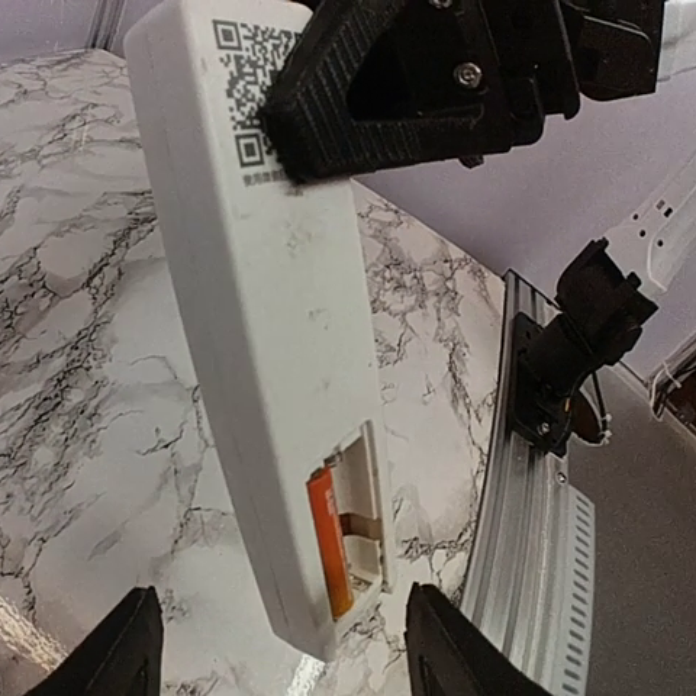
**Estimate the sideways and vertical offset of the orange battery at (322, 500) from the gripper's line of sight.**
The offset is 0.8 cm right and 2.0 cm up.

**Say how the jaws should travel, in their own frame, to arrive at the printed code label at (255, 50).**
Roughly 0.5 cm left, 10.4 cm up and 2.0 cm forward.

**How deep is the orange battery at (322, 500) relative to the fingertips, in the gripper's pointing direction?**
About 1.3 cm, forward only.

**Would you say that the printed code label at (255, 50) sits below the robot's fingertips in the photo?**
No.

